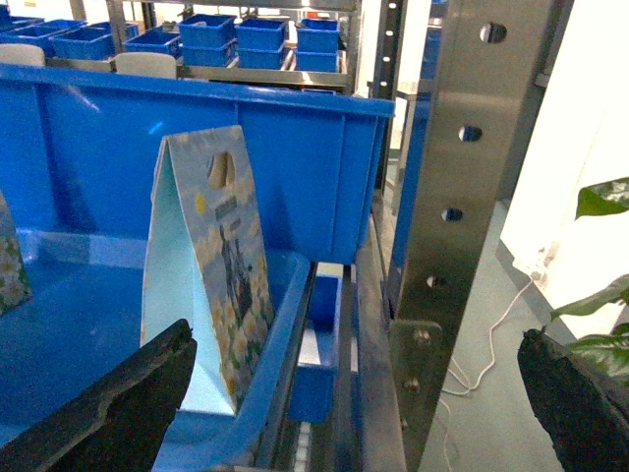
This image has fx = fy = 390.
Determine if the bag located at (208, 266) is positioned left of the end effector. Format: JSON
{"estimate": true}

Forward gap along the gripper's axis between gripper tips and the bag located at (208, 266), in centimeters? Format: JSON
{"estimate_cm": 9.8}

